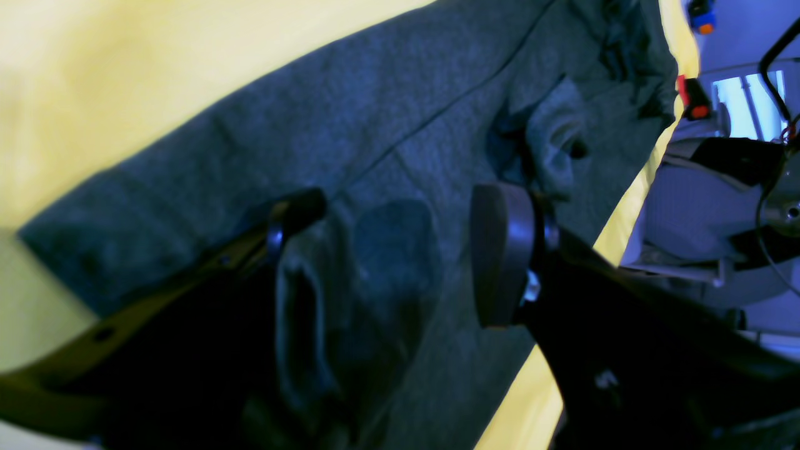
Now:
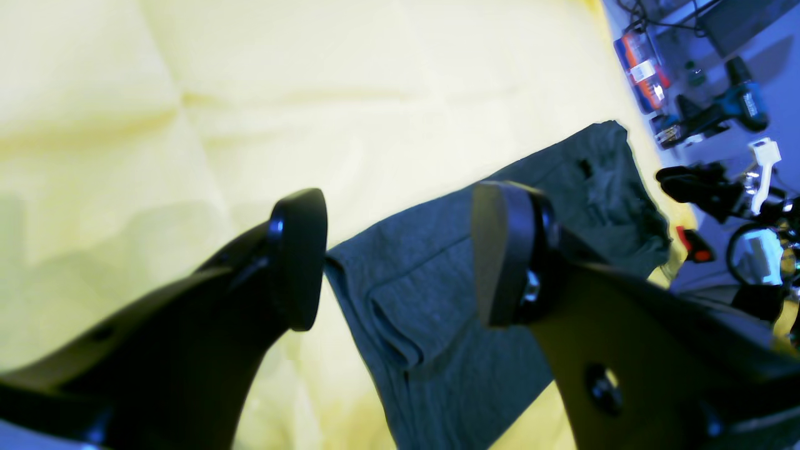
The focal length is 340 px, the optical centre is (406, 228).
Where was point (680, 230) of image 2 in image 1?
[681, 80]
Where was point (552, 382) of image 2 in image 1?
hidden
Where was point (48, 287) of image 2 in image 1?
out of view
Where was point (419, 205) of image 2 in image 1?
[324, 51]
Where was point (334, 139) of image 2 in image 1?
out of view
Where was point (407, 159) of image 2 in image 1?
out of view
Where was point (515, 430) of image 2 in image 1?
[508, 394]
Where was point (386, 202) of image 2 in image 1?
[234, 45]
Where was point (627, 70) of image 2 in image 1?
out of view
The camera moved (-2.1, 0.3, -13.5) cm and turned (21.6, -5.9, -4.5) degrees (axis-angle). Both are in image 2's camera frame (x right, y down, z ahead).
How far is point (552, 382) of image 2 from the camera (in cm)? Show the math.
In image 1: hidden, so can't triangulate
Depth by eye ≈ 31.6 cm
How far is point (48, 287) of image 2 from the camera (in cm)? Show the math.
In image 1: out of view, so can't triangulate
Depth by eye ≈ 13.7 cm
